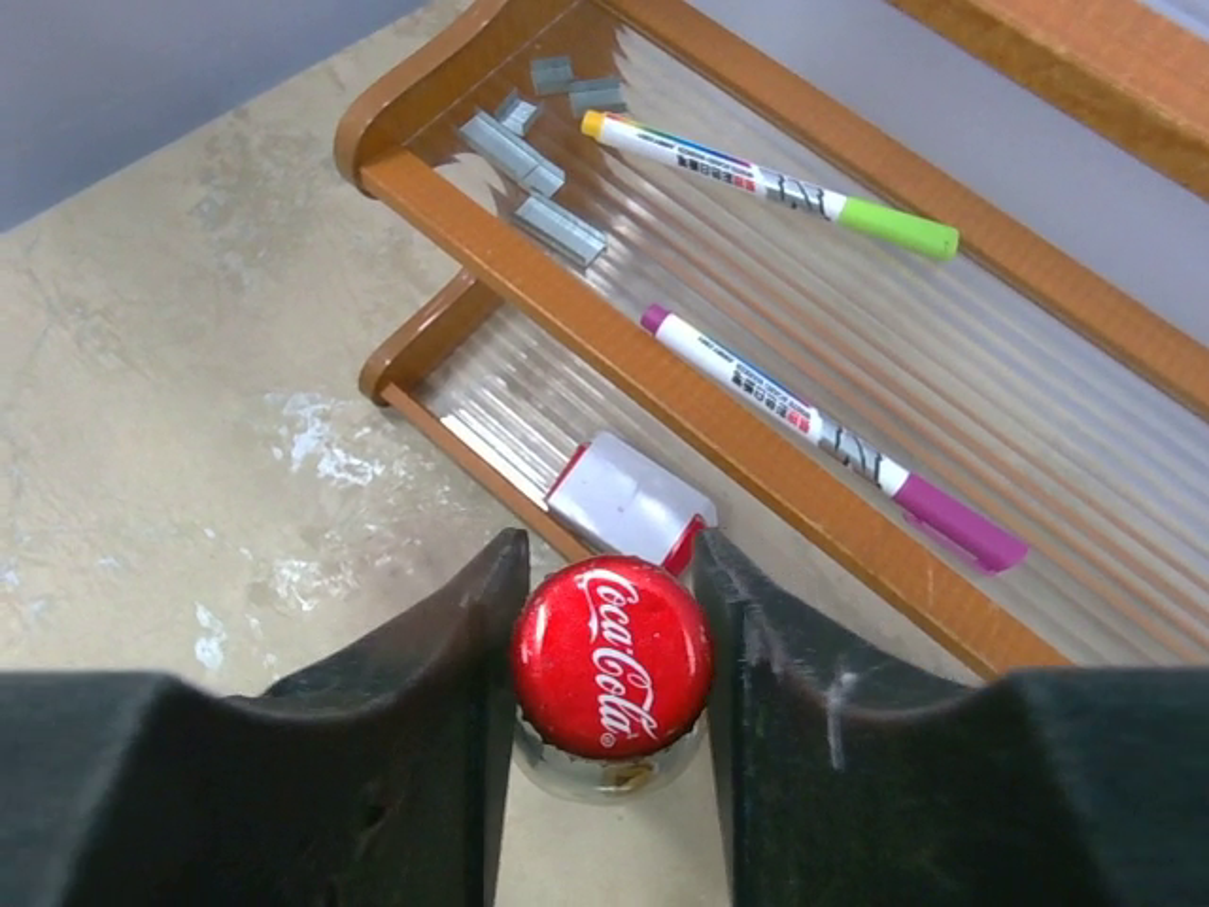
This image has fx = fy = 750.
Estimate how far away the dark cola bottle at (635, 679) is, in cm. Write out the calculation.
True size ≈ 2.6 cm
Edges: (514, 679), (711, 679)
Apparent size = 711 - 514 = 197 px
Depth = focal length × true size / apparent size = 750 × 2.6 / 197 = 9.9 cm
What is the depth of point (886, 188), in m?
0.271
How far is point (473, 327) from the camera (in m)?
0.421
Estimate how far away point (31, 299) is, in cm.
42.5
